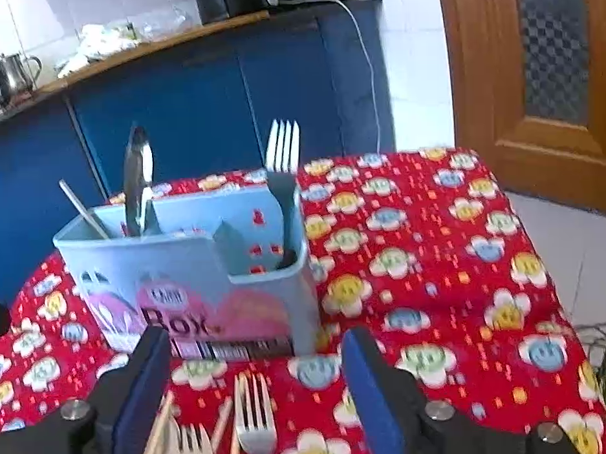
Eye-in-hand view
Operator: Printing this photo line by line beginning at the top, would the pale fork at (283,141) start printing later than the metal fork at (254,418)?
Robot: no
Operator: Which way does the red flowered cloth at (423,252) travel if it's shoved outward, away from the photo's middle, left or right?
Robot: right
